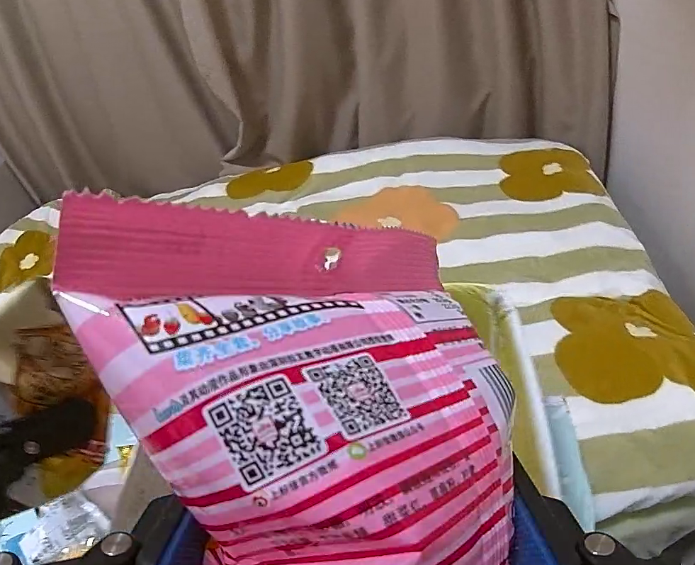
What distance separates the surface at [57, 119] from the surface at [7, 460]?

1741mm

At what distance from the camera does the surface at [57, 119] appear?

1332mm

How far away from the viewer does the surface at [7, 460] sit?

108mm

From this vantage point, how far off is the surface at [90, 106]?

1314mm

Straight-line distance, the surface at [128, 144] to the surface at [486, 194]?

1275mm

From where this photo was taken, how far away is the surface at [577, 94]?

1053mm

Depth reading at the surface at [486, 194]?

940mm

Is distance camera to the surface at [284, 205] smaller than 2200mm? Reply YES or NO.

YES

